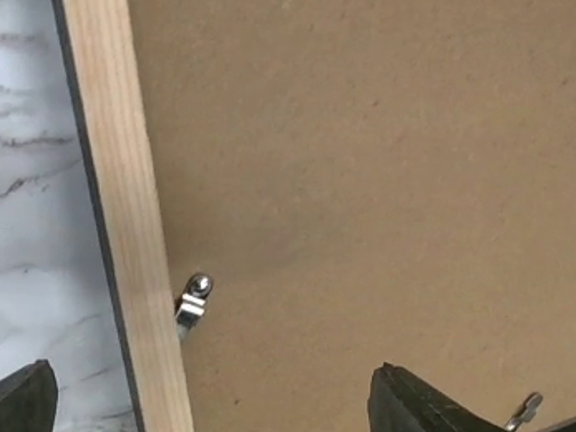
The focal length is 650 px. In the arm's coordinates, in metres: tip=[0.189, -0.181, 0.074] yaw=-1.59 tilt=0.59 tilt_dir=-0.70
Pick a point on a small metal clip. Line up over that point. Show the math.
Small metal clip: at (200, 284)
Going straight down, the gripper lands at: (162, 308)
Gap right in the image ≈ 0.015 m
Gap up in the image ≈ 0.001 m
Image right, in the arm's axes = (cos(yaw), sin(yaw)) = (cos(-1.59), sin(-1.59)) = (-0.019, -1.000)
Image up, in the arm's axes = (-sin(yaw), cos(yaw)) = (1.000, -0.019)
Move = gap right · image right + gap up · image up = 0.015 · (-0.019, -1.000) + 0.001 · (1.000, -0.019) = (0.001, -0.015) m
Goal = tip + move = (0.189, -0.181) + (0.001, -0.015) = (0.190, -0.196) m
Length of the move = √(0.001² + (-0.015)²) = 0.015 m
Lined up to begin with (within 0.02 m)? 0.015 < 0.02, so yes
